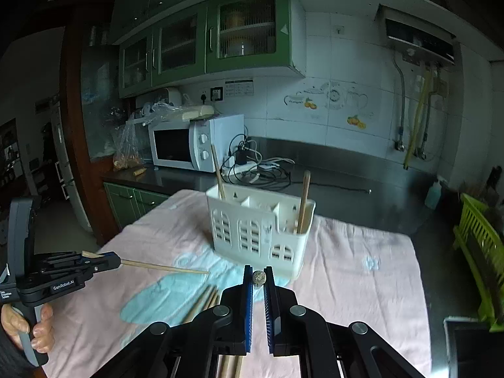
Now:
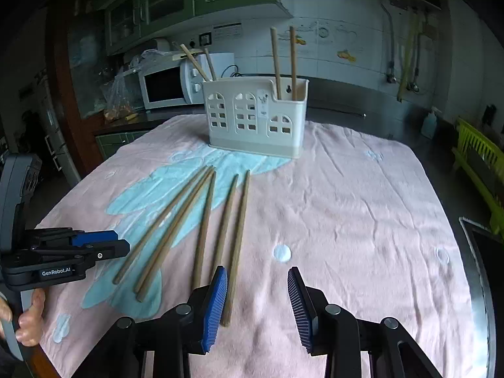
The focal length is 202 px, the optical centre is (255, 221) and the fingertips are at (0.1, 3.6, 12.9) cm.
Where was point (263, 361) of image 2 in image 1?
out of view
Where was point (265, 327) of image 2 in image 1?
out of view
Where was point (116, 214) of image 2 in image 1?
[129, 322]
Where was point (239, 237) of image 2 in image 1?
[238, 371]
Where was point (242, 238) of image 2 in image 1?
[240, 371]
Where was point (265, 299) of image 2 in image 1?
out of view
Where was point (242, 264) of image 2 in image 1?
out of view
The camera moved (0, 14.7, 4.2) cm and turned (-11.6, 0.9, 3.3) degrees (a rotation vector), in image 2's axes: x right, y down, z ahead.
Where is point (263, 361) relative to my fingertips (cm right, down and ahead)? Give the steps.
In image 1: out of view, so can't triangulate
Depth ≈ 13.4 cm
Right of the camera ≈ 0.7 cm
Down from the camera ≈ 11.2 cm
Offset = (right, down, depth) - fingertips = (0.7, 11.2, 13.4) - (0.1, 3.6, 12.9) = (0.6, 7.6, 0.5) cm
If I closed now, would that point be between the fingertips? no
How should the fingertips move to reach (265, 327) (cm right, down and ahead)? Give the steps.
In image 1: out of view, so can't triangulate
Depth ≈ 15.6 cm
Right of the camera ≈ 0.9 cm
Down from the camera ≈ 9.0 cm
Offset = (right, down, depth) - fingertips = (0.9, 9.0, 15.6) - (0.1, 3.6, 12.9) = (0.8, 5.4, 2.7) cm
If I closed now, would that point be between the fingertips? no
